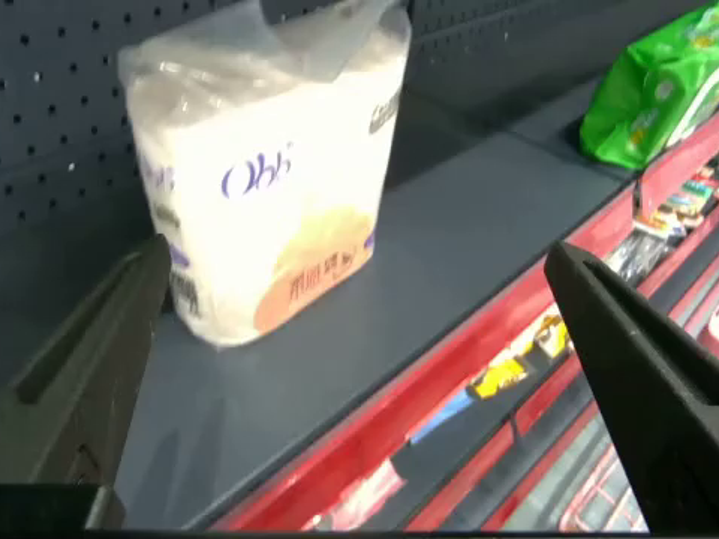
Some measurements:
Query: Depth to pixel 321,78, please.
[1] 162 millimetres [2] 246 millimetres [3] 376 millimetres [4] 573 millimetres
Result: 2
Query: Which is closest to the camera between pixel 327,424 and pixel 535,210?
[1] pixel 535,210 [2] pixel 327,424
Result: 2
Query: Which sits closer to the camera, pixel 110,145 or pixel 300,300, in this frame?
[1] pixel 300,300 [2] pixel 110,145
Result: 1
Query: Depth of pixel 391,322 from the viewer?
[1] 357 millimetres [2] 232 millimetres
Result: 1
